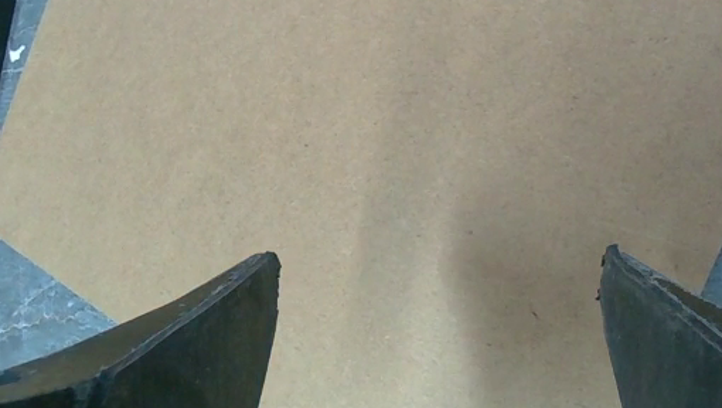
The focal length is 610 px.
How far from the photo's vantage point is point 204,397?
0.348 feet

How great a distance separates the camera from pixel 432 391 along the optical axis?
0.643ft

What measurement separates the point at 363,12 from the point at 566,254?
0.112 metres

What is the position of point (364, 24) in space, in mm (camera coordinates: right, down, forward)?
(2, -64, 219)

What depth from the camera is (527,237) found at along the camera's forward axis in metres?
0.184

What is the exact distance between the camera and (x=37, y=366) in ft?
0.287

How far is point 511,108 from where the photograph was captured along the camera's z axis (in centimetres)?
19.0

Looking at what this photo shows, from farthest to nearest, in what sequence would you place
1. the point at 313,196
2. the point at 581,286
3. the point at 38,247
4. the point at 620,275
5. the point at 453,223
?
the point at 38,247
the point at 313,196
the point at 453,223
the point at 581,286
the point at 620,275

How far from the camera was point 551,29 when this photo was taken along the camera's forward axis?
185 millimetres

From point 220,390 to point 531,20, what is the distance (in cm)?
14.2

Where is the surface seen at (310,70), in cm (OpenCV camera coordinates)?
(-1.8, -4.9, 22.9)

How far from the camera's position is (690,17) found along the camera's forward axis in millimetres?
165

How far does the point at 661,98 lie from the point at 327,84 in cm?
11.5

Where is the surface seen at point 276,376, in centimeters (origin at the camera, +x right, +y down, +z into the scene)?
(-2.9, 6.2, 22.6)

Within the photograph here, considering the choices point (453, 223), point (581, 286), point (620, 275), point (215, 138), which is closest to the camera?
point (620, 275)

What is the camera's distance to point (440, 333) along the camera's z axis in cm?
19.6

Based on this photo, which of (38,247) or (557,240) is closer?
(557,240)

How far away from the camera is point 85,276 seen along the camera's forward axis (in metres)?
0.277

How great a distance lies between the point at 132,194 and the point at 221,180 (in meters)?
0.047

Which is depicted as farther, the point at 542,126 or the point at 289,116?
the point at 289,116

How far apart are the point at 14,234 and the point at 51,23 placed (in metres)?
0.099

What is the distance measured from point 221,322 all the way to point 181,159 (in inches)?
6.07

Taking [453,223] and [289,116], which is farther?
[289,116]
